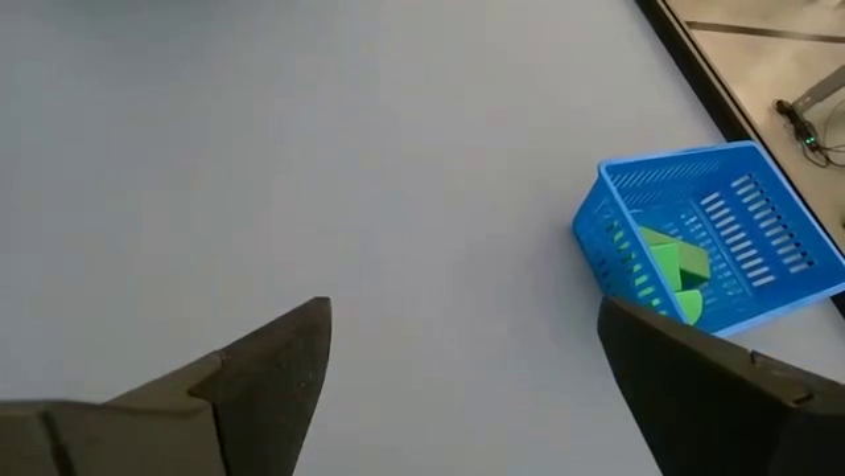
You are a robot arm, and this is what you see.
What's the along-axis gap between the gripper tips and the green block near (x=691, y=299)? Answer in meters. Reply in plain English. The approach-axis offset between the TCP and the green block near (x=691, y=299) is 0.125 m.
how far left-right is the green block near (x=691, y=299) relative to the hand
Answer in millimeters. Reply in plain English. The arm's lateral step to align the jaws with the green block near (x=691, y=299) is 146 mm right.
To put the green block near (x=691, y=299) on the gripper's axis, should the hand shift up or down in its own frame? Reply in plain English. In the gripper's own frame, pointing straight at the green block near (x=691, y=299) requires the gripper to move down.
